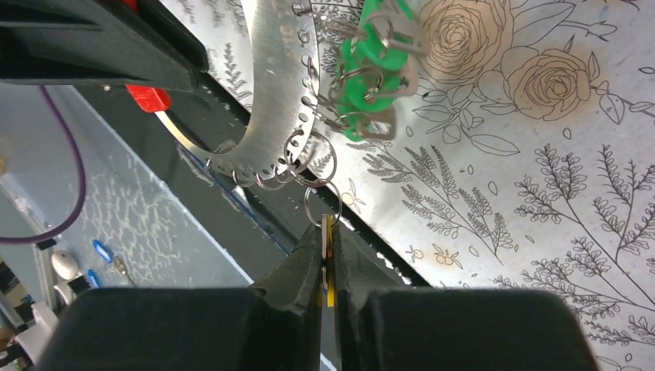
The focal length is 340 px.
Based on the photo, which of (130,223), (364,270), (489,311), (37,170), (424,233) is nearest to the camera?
(489,311)

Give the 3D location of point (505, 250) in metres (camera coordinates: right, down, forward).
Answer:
(0.086, 0.030, 0.163)

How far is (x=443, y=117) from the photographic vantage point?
15.5 centimetres

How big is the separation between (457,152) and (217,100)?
16.4 cm

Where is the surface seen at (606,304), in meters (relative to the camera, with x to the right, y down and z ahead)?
(0.123, 0.052, 0.147)

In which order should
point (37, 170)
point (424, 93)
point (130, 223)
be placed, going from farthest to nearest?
point (37, 170)
point (130, 223)
point (424, 93)

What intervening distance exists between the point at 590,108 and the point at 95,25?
186 mm

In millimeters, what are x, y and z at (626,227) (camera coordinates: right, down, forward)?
(119, 15, 133)

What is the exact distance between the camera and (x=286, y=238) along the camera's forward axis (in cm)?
24.7

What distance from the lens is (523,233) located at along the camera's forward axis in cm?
15.5

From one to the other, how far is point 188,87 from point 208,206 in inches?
6.22

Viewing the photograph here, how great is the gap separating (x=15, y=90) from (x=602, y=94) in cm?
60.0

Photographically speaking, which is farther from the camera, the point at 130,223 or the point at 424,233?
the point at 130,223

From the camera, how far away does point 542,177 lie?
5.61 inches

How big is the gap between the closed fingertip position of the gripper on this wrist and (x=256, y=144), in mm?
54

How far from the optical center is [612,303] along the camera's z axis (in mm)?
146

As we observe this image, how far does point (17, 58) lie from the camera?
131mm

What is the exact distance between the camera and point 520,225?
0.155m

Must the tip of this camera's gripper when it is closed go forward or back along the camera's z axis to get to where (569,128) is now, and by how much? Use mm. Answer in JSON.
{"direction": "back", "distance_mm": 18}

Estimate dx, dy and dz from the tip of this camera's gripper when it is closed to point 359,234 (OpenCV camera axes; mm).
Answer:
(19, 10, 59)

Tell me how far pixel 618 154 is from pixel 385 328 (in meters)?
0.144

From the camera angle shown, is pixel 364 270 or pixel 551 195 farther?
pixel 551 195

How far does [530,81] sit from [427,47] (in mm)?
45

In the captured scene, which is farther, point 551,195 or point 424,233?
point 424,233

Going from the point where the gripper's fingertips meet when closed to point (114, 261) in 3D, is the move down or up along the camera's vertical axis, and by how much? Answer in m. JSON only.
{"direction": "down", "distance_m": 0.080}

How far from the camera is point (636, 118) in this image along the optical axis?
0.120m

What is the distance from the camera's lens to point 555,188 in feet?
0.464
